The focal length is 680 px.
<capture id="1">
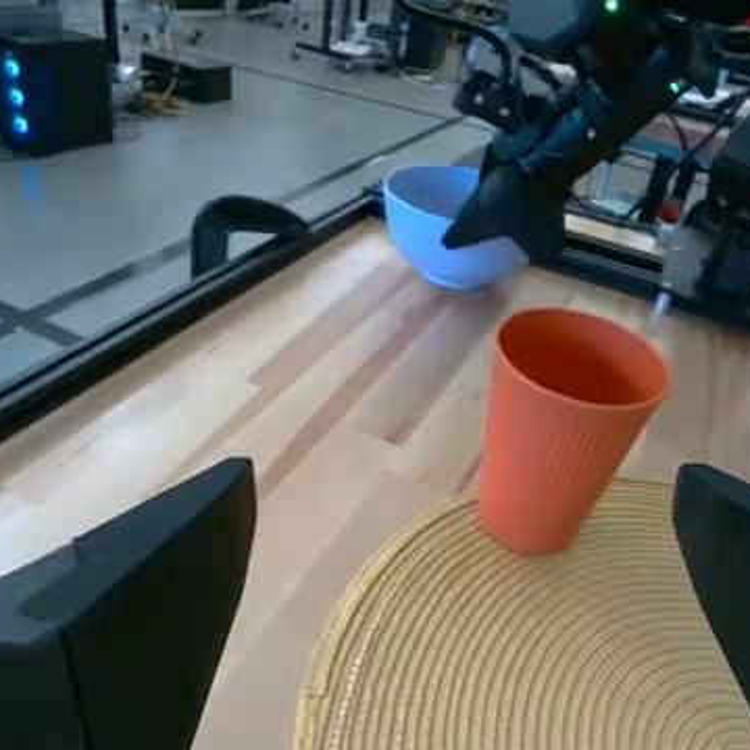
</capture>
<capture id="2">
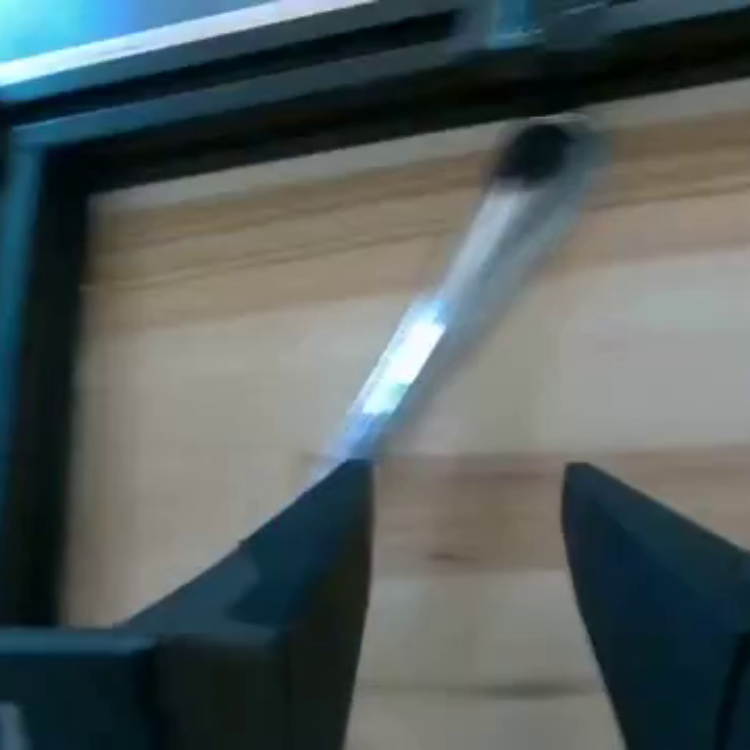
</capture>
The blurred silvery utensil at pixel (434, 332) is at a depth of 15 cm.
